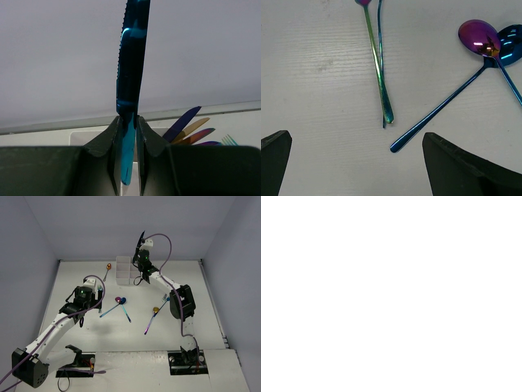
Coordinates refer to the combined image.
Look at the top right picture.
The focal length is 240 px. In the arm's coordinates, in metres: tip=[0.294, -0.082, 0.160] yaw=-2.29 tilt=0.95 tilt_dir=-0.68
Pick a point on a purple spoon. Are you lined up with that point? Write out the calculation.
Purple spoon: pixel (480, 38)
Where the gripper would land if it went straight down: (367, 131)
Gap right in the image ≈ 0.131 m
Gap up in the image ≈ 0.107 m
Image right, in the arm's axes = (cos(yaw), sin(yaw)) = (cos(-2.29), sin(-2.29)) = (-0.659, -0.752)
Image up, in the arm's axes = (-sin(yaw), cos(yaw)) = (0.752, -0.659)
Move = gap right × image right + gap up × image up = 0.131 × (-0.659, -0.752) + 0.107 × (0.752, -0.659) = (-0.006, -0.169) m
Goal = tip + move = (0.294, -0.082) + (-0.006, -0.169) = (0.288, -0.251) m
Length of the move = √((-0.006)² + (-0.169)²) = 0.169 m
Lined up (within 0.02 m)? 0.169 ≥ 0.02, so no
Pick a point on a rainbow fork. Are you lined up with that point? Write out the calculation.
Rainbow fork: pixel (373, 39)
Where the gripper would land if it went straight down: (367, 131)
Gap right in the image ≈ 0.008 m
Gap up in the image ≈ 0.114 m
Image right, in the arm's axes = (cos(yaw), sin(yaw)) = (cos(-2.29), sin(-2.29)) = (-0.659, -0.752)
Image up, in the arm's axes = (-sin(yaw), cos(yaw)) = (0.752, -0.659)
Move = gap right × image right + gap up × image up = 0.008 × (-0.659, -0.752) + 0.114 × (0.752, -0.659) = (0.080, -0.081) m
Goal = tip + move = (0.294, -0.082) + (0.080, -0.081) = (0.374, -0.163) m
Length of the move = √(0.080² + (-0.081)²) = 0.114 m
Lined up (within 0.02 m)? 0.114 ≥ 0.02, so no
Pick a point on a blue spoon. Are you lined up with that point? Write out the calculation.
Blue spoon: pixel (515, 38)
Where the gripper would land if it went straight down: (367, 131)
Gap right in the image ≈ 0.166 m
Gap up in the image ≈ 0.104 m
Image right, in the arm's axes = (cos(yaw), sin(yaw)) = (cos(-2.29), sin(-2.29)) = (-0.659, -0.752)
Image up, in the arm's axes = (-sin(yaw), cos(yaw)) = (0.752, -0.659)
Move = gap right × image right + gap up × image up = 0.166 × (-0.659, -0.752) + 0.104 × (0.752, -0.659) = (-0.031, -0.193) m
Goal = tip + move = (0.294, -0.082) + (-0.031, -0.193) = (0.263, -0.275) m
Length of the move = √((-0.031)² + (-0.193)²) = 0.195 m
Lined up (within 0.02 m)? 0.195 ≥ 0.02, so no
